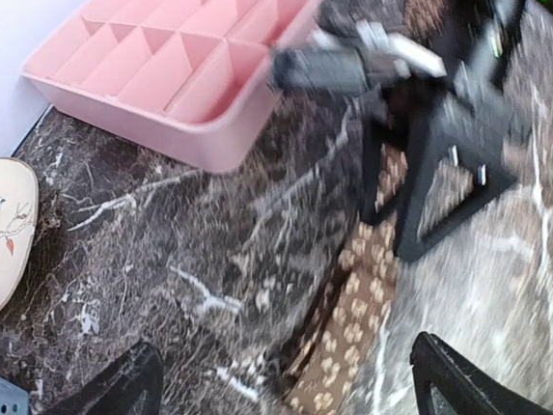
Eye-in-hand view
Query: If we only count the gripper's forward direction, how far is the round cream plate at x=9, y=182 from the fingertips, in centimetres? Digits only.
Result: 20.7
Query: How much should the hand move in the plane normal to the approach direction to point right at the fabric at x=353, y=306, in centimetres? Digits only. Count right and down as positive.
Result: [4.8, 7.8]
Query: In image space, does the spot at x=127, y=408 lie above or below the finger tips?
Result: below
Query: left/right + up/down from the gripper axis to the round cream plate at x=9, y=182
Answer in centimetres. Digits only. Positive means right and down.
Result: [-32.0, 3.1]
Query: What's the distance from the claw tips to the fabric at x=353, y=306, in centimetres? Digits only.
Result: 13.7
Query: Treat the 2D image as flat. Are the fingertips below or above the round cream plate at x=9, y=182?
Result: below
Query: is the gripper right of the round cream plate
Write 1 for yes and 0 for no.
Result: 1
